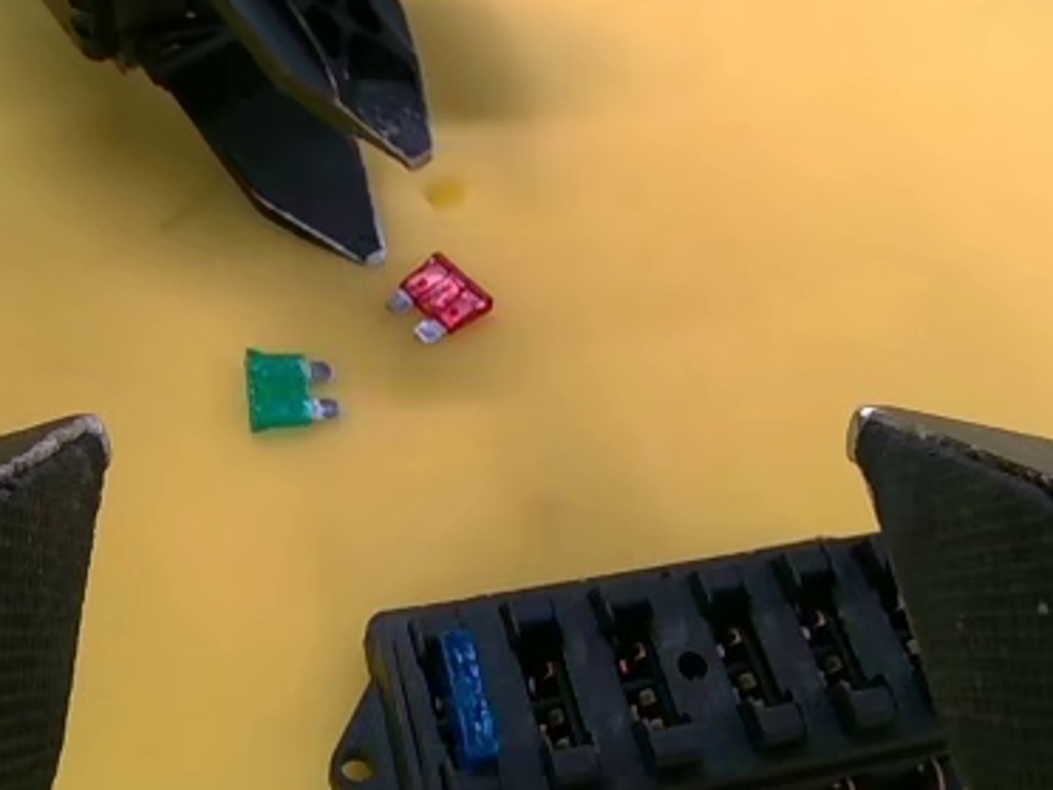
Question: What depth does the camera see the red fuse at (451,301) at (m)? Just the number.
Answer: 0.25

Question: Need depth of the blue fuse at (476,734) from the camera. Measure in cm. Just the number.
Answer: 17

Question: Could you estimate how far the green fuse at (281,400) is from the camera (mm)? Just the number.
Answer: 235

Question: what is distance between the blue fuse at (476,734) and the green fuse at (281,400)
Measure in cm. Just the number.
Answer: 9

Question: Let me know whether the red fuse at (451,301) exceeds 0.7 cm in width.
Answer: Yes

